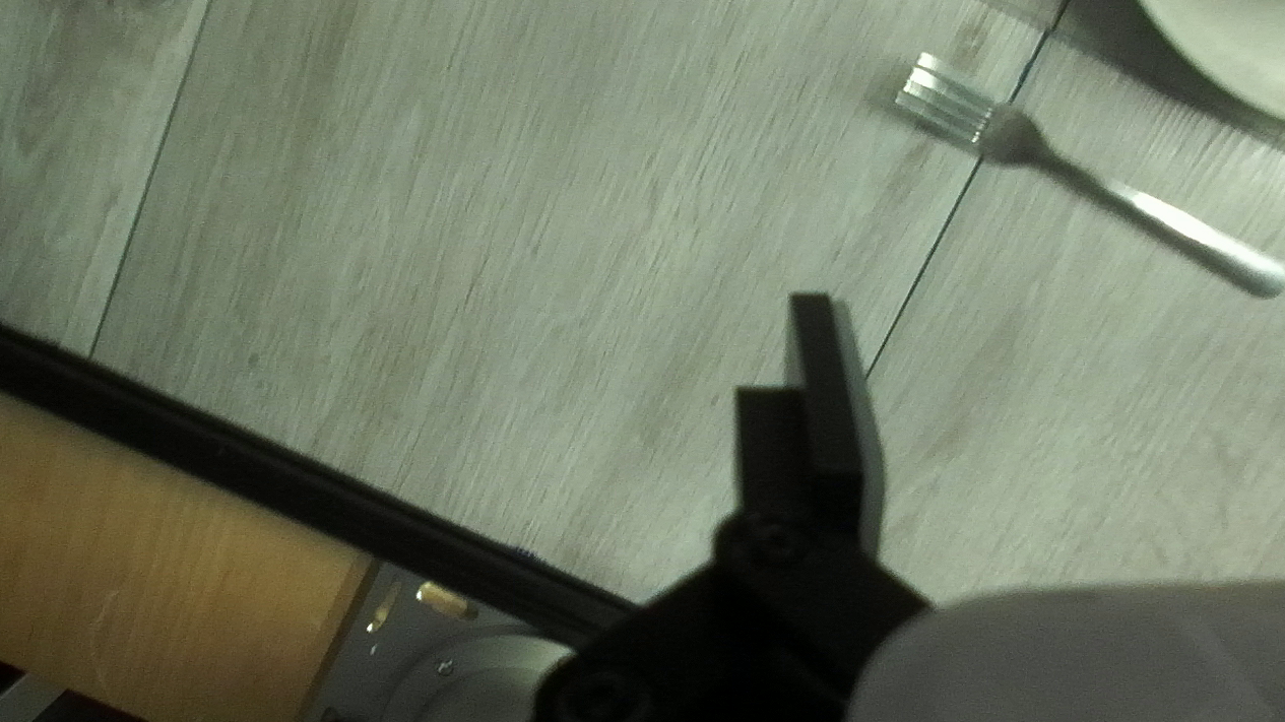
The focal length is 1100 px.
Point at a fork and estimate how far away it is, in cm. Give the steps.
Location: (980, 122)
Edge pixels: (907, 79), (1274, 295)
Size in pixels = √((1274 − 907)² + (295 − 79)²) = 426 px
Physical size ≈ 18.1 cm
Distance from the camera = focal length × physical size / size in pixels = 1100 × 18.1 / 426 = 46.7 cm
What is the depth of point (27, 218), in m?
0.469
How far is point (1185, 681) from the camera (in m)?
0.074
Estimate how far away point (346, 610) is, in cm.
50.9
